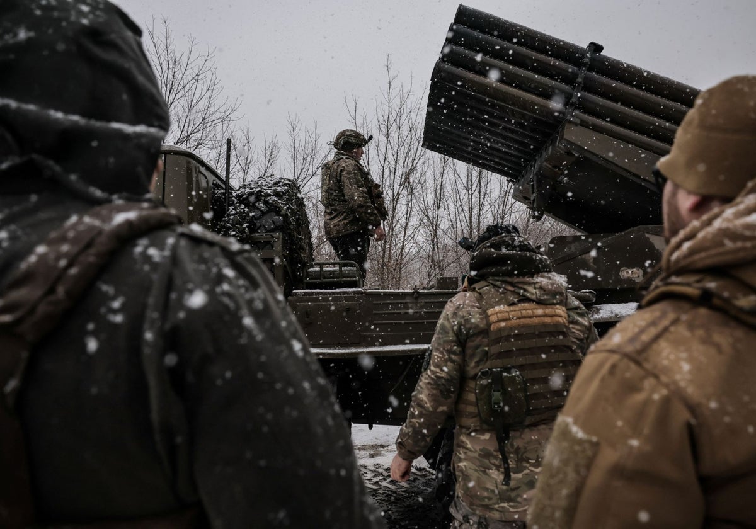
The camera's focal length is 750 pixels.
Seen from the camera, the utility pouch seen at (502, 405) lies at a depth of 2130 mm.
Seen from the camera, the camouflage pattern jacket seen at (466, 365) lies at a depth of 2205 mm.
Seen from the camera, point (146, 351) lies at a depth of 1071 mm.
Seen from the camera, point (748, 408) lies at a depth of 1222 mm.
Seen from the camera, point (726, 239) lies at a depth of 1244 mm.
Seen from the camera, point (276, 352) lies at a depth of 1121 mm.
